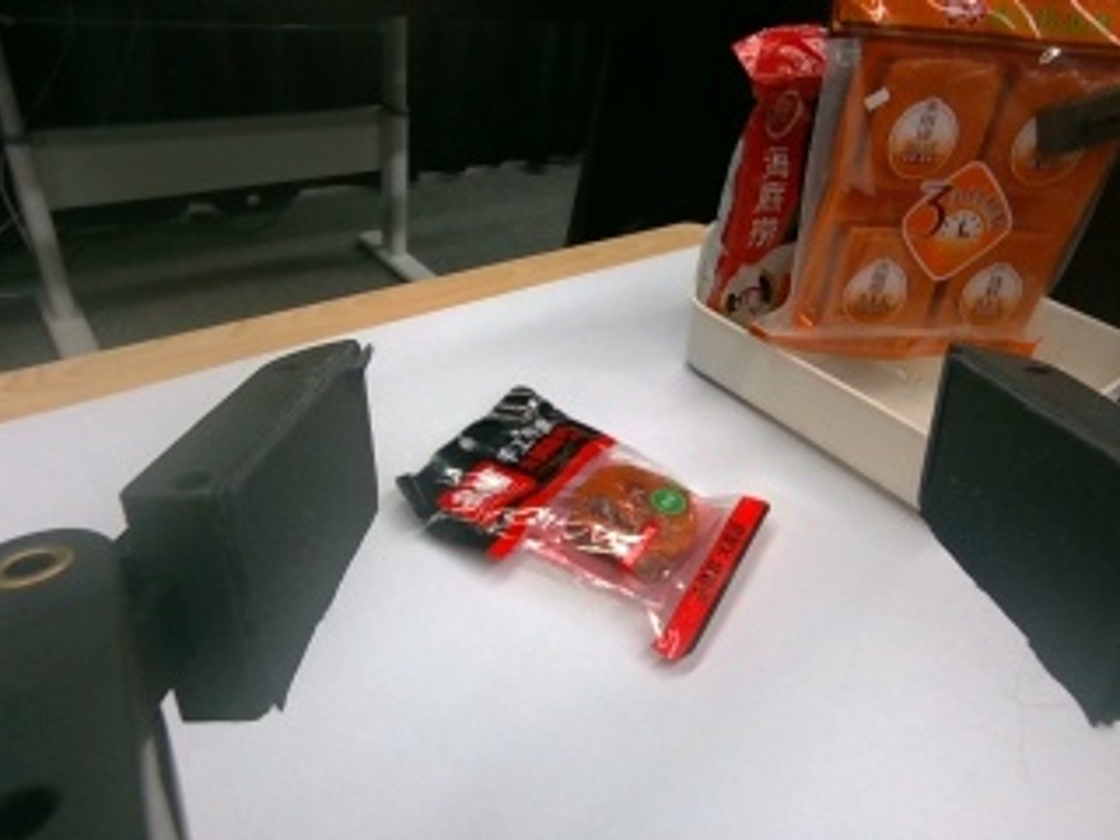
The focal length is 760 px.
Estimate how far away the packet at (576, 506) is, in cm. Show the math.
True span ≈ 15.5 cm
Edges: (453, 439), (726, 589)
Span in the image = √((726 − 453)² + (589 − 439)²) = 311 px
Distance = focal length × true span ÷ span in the image = 760 × 15.5 ÷ 311 = 37.9 cm
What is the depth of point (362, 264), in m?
1.966
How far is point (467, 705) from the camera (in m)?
0.278
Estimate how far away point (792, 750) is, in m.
0.285
